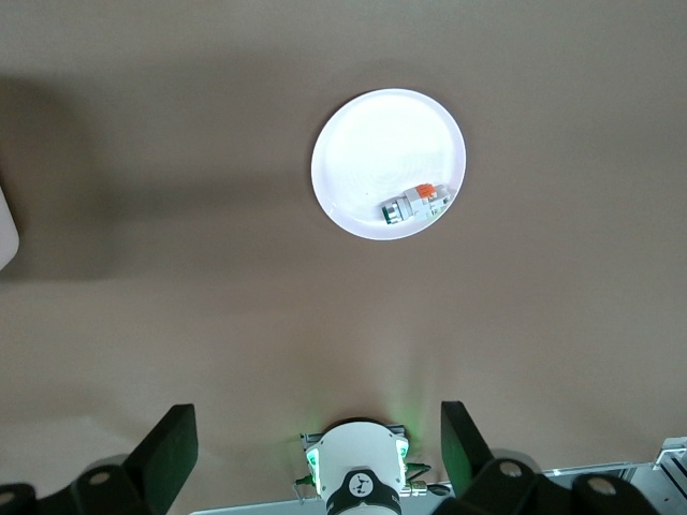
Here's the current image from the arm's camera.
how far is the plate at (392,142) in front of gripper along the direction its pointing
349mm

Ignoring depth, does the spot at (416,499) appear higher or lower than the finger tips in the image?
lower

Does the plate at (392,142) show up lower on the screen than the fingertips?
no

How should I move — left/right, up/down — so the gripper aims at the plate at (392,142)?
69mm to the right, 159mm up

